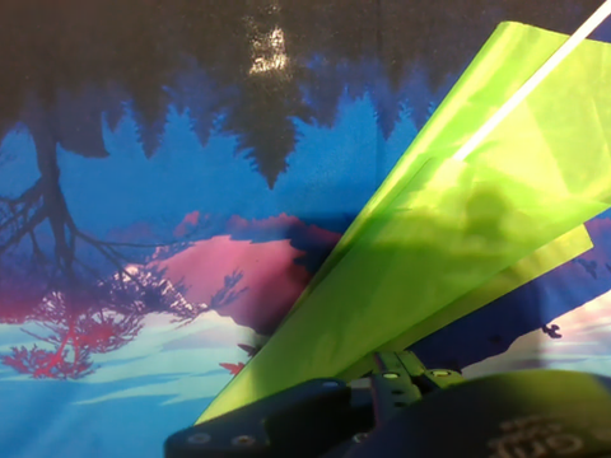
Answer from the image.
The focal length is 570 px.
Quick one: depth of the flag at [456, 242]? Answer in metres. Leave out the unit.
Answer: 0.423
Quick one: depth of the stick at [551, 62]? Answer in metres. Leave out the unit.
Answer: 0.403
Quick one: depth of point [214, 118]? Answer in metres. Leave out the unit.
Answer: 0.403
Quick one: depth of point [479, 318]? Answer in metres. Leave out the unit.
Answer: 0.437
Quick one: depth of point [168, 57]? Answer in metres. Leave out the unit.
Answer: 0.394
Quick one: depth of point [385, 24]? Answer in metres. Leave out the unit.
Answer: 0.394
